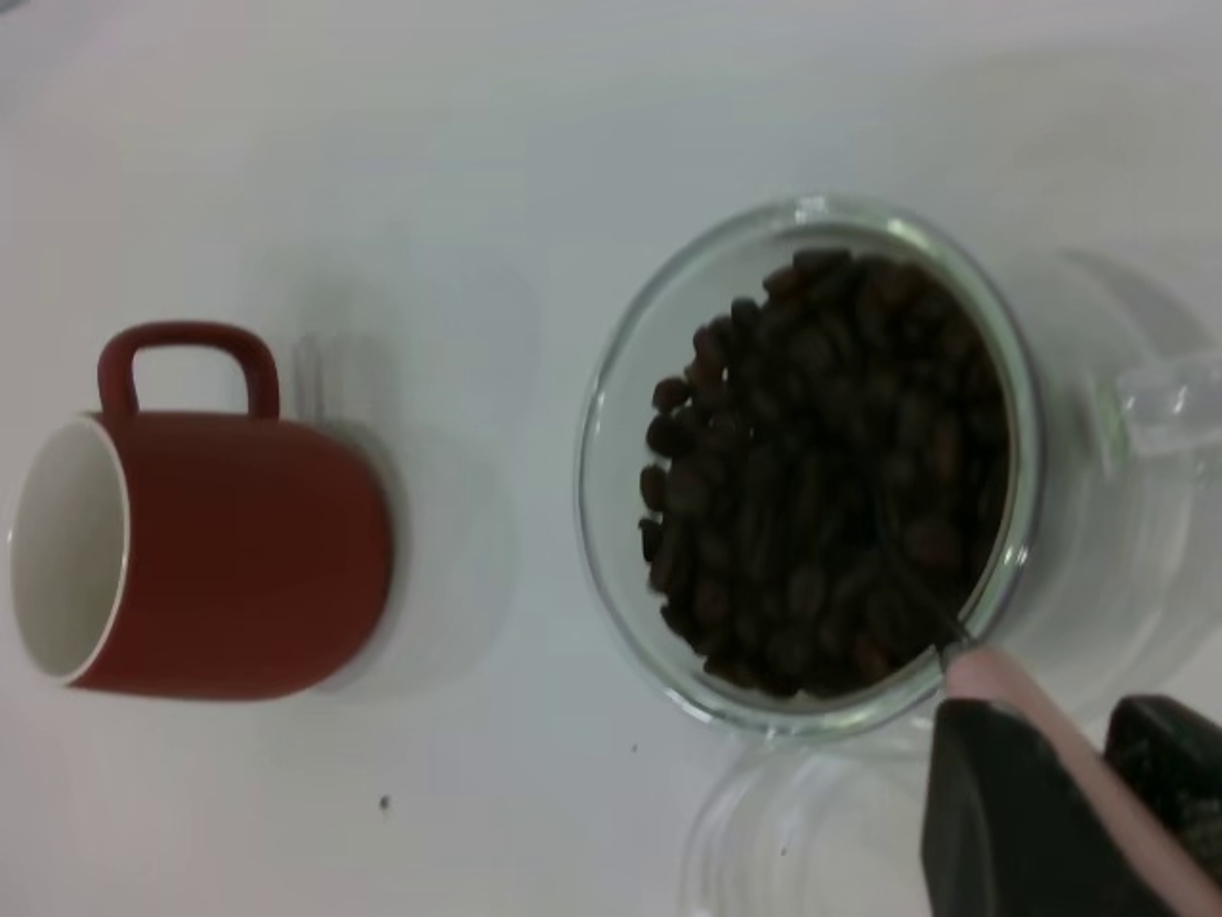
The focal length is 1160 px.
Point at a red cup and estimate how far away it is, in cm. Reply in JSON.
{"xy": [201, 554], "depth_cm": 32.3}
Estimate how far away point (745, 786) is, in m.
0.281
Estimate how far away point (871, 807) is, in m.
0.258
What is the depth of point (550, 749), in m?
0.325
